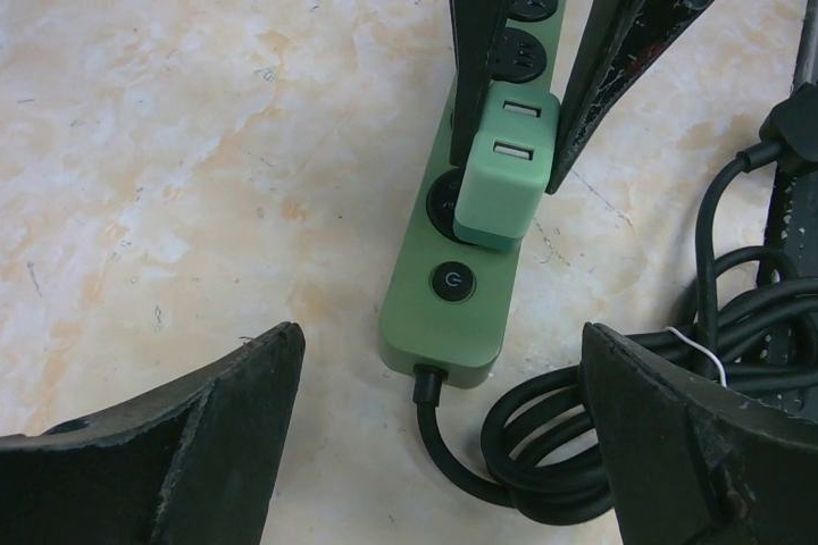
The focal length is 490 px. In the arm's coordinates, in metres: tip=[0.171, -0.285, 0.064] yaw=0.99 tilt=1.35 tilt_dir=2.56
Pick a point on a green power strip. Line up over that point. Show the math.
Green power strip: at (444, 312)
Spot straight below the gripper: (439, 360)
Offset right in the image ≈ 0.002 m
Offset up in the image ≈ 0.018 m
Image right, in the arm's axes = (cos(yaw), sin(yaw)) = (cos(0.99), sin(0.99)) = (0.549, 0.836)
Image up, in the arm's axes = (-sin(yaw), cos(yaw)) = (-0.836, 0.549)
Move = offset right × image right + offset up × image up = 0.002 × (0.549, 0.836) + 0.018 × (-0.836, 0.549) = (-0.014, 0.012) m
Goal = tip + move = (0.171, -0.285) + (-0.014, 0.012) = (0.157, -0.273) m
Distance to move = √((-0.014)² + 0.012²) = 0.018 m
Already lined up (within 0.02 m)? 0.018 < 0.02, so yes
